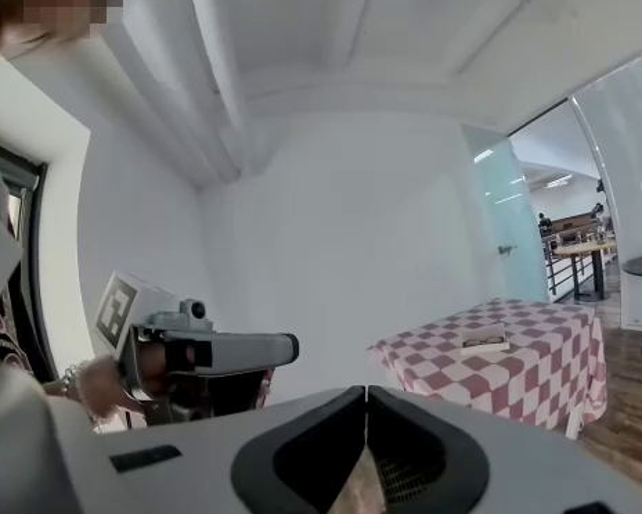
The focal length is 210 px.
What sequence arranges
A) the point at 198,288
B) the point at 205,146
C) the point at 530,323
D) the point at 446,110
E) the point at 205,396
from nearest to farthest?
the point at 205,396 < the point at 530,323 < the point at 205,146 < the point at 198,288 < the point at 446,110

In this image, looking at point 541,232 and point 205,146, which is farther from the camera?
point 541,232

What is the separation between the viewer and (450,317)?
92.9 centimetres

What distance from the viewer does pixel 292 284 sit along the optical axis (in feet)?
4.873

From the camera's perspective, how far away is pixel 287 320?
1449 mm

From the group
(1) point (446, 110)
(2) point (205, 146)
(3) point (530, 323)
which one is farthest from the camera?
(1) point (446, 110)

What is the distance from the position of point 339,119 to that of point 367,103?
35.1 cm

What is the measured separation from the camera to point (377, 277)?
1.524 metres

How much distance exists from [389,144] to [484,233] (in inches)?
48.74

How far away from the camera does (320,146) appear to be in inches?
64.30

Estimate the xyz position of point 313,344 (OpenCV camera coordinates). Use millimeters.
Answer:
(-70, 622, 1436)

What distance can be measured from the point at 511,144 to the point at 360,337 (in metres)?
2.926

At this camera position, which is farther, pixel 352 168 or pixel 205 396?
pixel 352 168

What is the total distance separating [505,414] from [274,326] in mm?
1383

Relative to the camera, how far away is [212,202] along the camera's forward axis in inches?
60.66

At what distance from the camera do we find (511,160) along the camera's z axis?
5.815 ft

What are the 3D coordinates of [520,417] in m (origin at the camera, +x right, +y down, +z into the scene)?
(0.594, 0.495, 0.342)

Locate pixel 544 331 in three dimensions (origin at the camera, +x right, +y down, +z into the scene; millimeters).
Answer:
(759, 246, 435)

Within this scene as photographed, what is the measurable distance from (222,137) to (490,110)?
9.604 feet

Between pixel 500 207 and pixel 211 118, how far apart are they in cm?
254.3

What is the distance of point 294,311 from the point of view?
146.1 centimetres

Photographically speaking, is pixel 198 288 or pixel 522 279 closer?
pixel 198 288

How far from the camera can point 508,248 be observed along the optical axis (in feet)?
5.060
